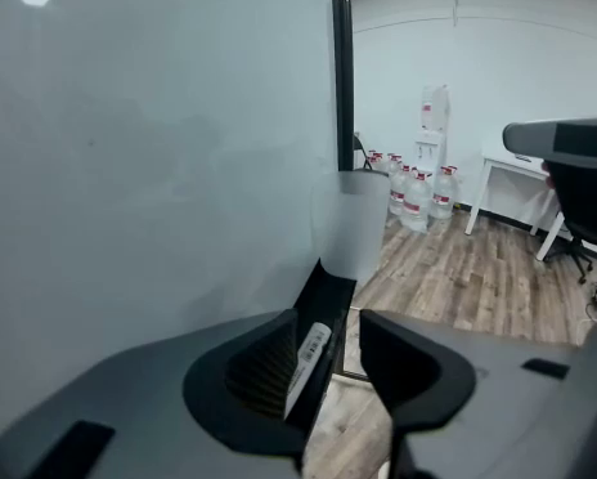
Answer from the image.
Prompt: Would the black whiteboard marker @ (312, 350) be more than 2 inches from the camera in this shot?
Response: Yep.

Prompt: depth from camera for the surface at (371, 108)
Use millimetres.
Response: I'd estimate 2122 millimetres.

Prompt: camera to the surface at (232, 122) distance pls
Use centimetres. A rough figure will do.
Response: The surface at (232, 122) sits about 8 centimetres away.

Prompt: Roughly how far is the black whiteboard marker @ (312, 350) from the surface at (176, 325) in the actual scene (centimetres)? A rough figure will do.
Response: About 11 centimetres, straight-line.

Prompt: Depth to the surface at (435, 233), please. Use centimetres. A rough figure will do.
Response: About 158 centimetres from the camera.

